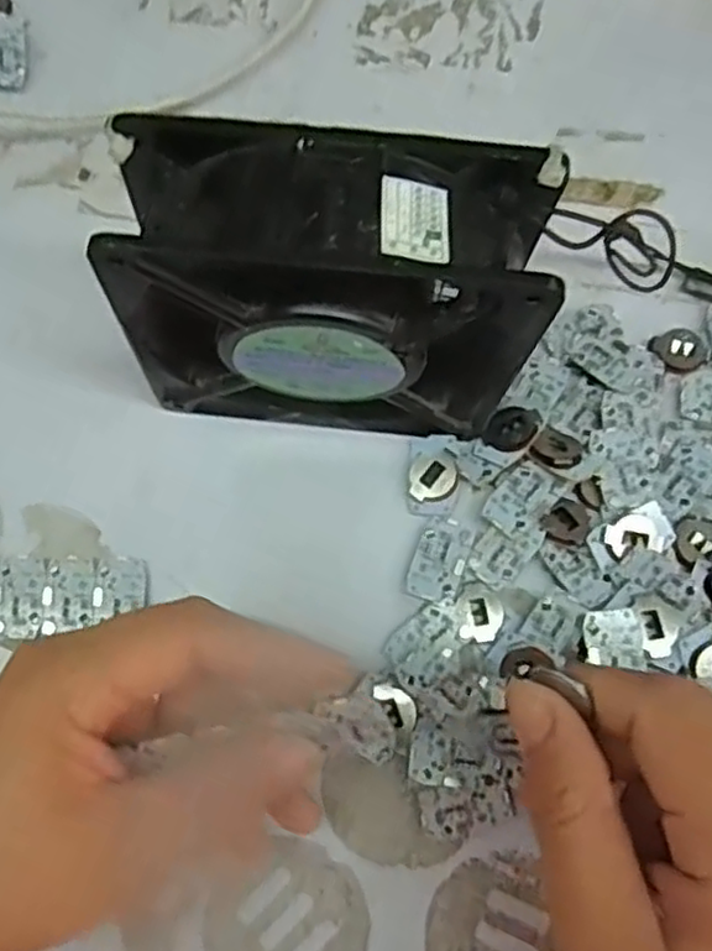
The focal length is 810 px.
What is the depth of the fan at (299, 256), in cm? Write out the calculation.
Edge pixels: (87, 253), (563, 300)
Real size ≈ 15.1 cm
Size in pixels = √((563 - 87)² + (300 - 253)²) = 478 px
Depth = focal length × real size / size in pixels = 810 × 15.1 / 478 = 25.6 cm
